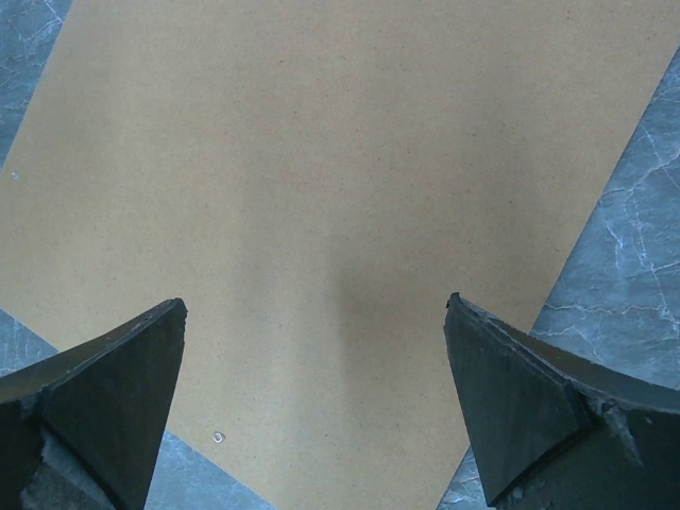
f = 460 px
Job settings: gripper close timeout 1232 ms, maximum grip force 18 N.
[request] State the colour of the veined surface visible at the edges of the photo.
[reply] The veined surface is blue-grey with paler lines.
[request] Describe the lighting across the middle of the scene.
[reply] The lighting is soft and fairly even, with faint, blurry shadows in the middle.
[request] Report the depth value at the brown backing panel @ [338, 159]. A rough figure will do. Reply in plain English.
[reply] As far as I can tell, the brown backing panel @ [338, 159] is 22 cm from the camera.
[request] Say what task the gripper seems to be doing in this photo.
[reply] Unclear; perhaps approaching a flat board
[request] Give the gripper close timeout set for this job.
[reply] 1232 ms
